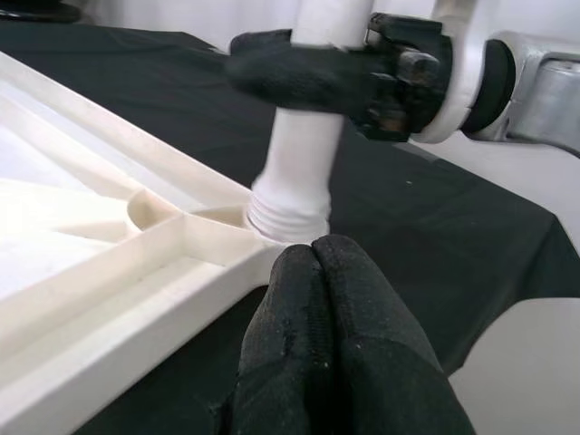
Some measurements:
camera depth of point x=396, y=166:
0.488 m
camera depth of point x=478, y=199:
0.456 m
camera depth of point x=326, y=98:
0.168 m
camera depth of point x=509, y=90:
0.194 m
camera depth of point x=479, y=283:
0.311 m
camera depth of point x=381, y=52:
0.185 m
